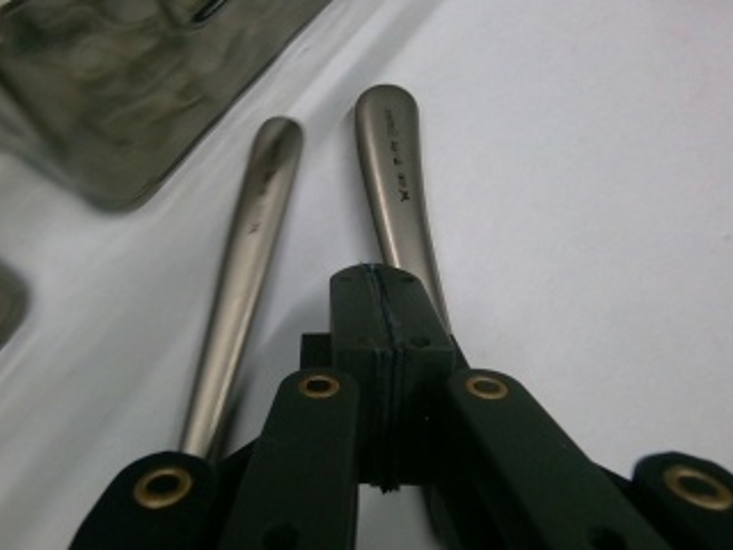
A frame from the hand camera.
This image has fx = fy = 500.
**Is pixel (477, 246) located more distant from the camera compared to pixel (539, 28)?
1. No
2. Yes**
1

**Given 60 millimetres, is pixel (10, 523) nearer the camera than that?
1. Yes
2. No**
2

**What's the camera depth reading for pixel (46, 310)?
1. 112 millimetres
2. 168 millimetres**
1

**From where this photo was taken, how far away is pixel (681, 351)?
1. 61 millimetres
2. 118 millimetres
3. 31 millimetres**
2

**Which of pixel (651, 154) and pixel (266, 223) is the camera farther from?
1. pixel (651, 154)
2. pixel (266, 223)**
1

